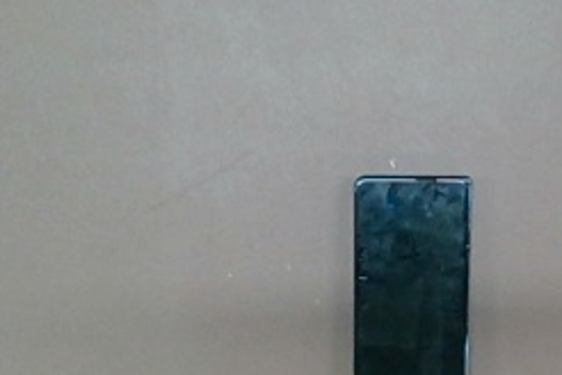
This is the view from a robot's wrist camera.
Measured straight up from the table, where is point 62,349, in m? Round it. 0.00 m
